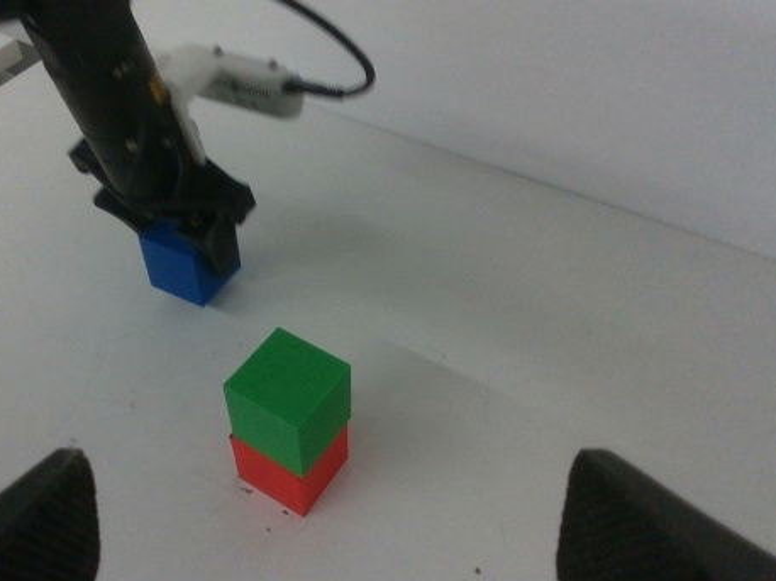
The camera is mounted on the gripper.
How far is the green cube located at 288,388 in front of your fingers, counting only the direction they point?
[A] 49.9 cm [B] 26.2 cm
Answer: [B]
